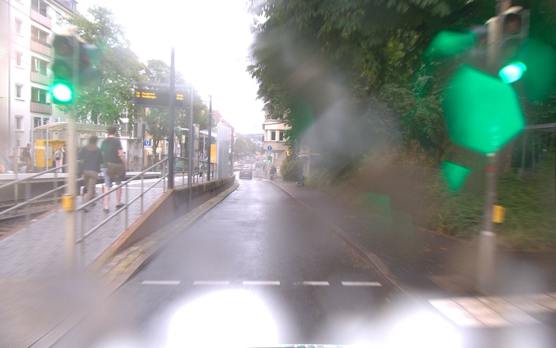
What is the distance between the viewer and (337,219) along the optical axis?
13714mm

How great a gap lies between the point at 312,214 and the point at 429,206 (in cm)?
452

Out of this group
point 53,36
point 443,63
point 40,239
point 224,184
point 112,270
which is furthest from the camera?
point 224,184

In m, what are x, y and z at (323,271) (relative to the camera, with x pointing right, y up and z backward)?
(0.63, -1.47, -7.21)

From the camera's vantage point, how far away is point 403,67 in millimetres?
10727

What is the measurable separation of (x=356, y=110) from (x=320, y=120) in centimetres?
172

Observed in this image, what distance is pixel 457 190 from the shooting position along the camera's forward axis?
12.7m

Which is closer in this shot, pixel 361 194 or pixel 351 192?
pixel 361 194

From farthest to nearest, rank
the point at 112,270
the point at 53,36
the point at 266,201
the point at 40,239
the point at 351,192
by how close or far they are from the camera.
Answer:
the point at 266,201
the point at 351,192
the point at 40,239
the point at 112,270
the point at 53,36

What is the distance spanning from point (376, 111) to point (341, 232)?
10.5 metres

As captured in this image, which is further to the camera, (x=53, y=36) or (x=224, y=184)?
(x=224, y=184)

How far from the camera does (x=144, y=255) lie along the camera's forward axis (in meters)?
7.74

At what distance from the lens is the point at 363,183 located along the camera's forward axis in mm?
21837

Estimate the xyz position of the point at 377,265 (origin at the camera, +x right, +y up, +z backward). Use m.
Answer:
(1.53, -1.46, -7.56)

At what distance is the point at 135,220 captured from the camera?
9486mm

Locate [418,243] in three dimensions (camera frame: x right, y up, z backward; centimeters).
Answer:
(269, -137, -924)

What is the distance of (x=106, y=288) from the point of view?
5926 mm

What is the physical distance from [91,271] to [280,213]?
413 inches

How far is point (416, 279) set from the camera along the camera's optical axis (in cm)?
658

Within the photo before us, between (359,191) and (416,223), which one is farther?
(359,191)

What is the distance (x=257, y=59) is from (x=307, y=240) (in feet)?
16.7

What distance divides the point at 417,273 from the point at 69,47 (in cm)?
557

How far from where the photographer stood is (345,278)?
269 inches
